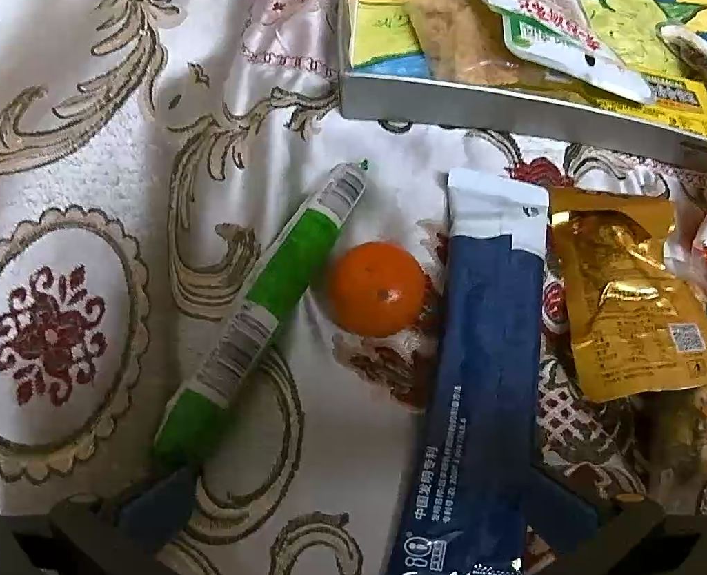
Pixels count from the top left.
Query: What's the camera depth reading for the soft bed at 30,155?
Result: about 146 mm
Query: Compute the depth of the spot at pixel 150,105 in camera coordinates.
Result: about 165 mm
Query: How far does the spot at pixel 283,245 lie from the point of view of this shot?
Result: about 186 mm
